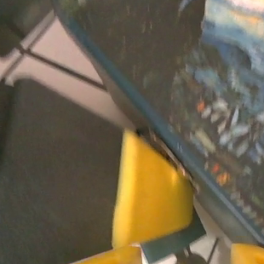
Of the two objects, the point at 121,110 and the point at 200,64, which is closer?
the point at 200,64

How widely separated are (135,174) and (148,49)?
0.146ft

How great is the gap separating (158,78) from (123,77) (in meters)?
0.012

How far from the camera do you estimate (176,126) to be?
0.102 metres

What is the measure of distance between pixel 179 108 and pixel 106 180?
0.102 ft

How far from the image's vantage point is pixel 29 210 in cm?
8.8

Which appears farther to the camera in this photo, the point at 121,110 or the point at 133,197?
the point at 121,110

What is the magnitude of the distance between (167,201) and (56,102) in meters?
0.046

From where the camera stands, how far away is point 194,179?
0.104 metres

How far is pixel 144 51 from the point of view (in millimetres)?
116

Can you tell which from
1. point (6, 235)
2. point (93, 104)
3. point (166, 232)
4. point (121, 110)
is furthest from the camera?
point (93, 104)

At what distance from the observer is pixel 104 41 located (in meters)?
0.121

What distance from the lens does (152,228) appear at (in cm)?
10.0

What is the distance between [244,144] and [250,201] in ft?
0.055

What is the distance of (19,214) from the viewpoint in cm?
8.7

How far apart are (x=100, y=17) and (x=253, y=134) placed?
70 millimetres

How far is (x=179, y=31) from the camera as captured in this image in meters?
0.116

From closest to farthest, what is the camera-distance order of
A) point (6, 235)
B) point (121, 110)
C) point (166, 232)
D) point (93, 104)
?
point (6, 235), point (166, 232), point (121, 110), point (93, 104)

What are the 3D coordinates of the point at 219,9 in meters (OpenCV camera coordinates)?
(0.031, -0.043, 0.116)

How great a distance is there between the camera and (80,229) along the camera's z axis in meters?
0.090

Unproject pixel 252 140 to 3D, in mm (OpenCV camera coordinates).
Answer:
(35, 2, 95)

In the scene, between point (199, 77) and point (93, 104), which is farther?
point (93, 104)

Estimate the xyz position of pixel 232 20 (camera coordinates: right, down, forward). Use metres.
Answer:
(0.035, -0.039, 0.114)
